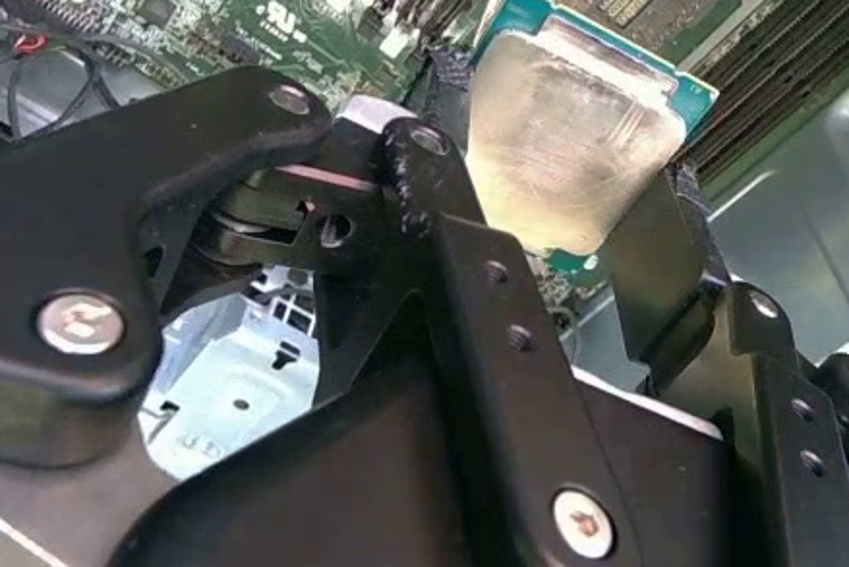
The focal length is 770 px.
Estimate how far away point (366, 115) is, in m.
0.122
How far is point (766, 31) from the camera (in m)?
0.280
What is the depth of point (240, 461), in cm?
6.2
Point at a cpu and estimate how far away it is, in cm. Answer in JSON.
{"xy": [565, 132], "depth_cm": 14.4}
